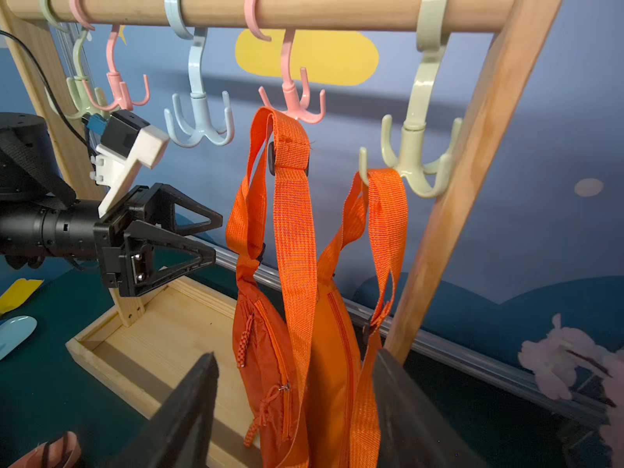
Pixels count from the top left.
(1) Should you shift left or right to be lined up with the pink hook located at (119, 88)? Use a full sentence.
Solution: Compared with the jaws, the pink hook located at (119, 88) is off to the left.
(2) How far should I advance the hand so its fingertips are level with the pink hook located at (119, 88) (m)? Roughly is fine. Use a full sentence.
Solution: For the fingertips to be even with the pink hook located at (119, 88), the arm must advance 0.28 m.
